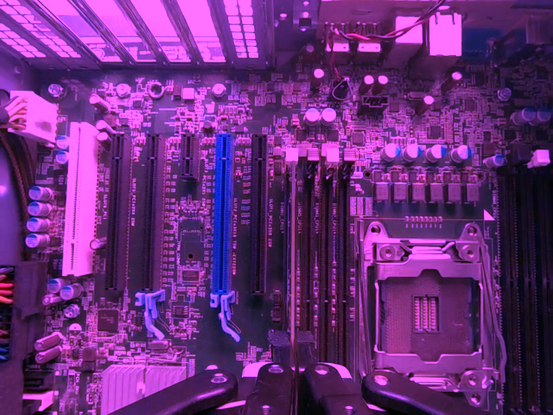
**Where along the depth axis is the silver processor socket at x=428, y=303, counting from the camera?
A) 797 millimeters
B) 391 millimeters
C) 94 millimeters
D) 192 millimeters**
D)

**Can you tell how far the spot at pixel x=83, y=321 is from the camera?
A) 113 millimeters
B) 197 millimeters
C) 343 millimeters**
B)

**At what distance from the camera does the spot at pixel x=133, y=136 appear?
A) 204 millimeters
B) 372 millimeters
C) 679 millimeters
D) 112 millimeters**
A)

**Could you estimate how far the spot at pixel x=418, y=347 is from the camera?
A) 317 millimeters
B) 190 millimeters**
B)

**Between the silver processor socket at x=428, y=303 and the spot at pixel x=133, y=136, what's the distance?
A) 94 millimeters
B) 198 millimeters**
B)

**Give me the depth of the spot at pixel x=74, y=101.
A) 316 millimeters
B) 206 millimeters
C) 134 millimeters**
B)

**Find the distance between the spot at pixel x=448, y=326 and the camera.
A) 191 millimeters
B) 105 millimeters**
A)

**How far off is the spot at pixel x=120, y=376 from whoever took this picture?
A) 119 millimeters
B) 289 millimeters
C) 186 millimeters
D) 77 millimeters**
C)

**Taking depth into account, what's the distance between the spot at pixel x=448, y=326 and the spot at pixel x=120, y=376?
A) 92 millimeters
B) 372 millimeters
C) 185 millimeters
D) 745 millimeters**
C)

